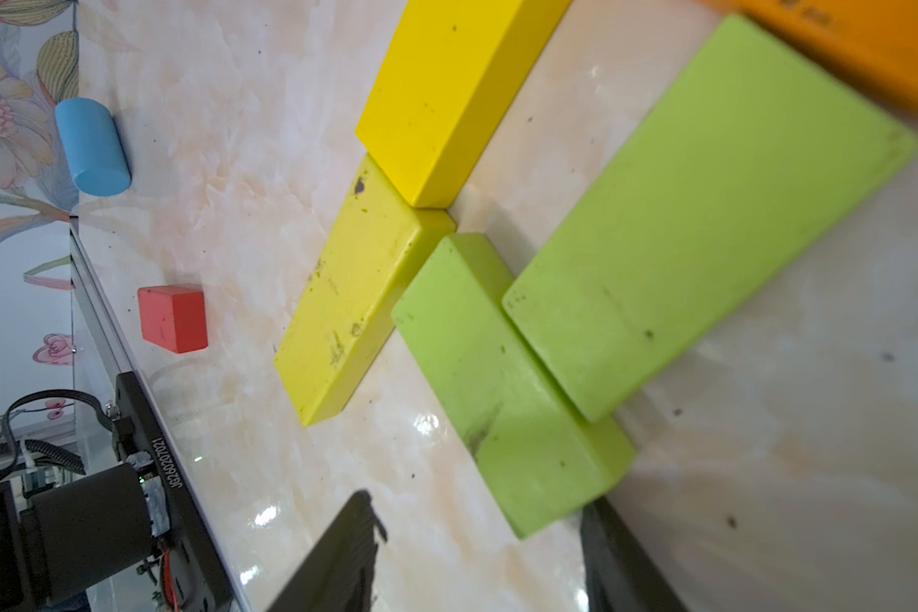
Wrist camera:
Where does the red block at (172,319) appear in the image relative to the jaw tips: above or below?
above
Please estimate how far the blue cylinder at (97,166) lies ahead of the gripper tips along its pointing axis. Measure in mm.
~207 millimeters
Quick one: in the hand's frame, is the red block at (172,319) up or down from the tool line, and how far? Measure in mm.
25 millimeters down
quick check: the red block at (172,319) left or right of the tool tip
left
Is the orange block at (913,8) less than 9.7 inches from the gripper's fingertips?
yep
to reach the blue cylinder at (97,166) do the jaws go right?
nope
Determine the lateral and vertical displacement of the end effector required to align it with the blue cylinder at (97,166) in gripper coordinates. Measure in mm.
252 millimeters to the left and 33 millimeters up
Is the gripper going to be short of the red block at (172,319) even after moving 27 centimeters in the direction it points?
nope
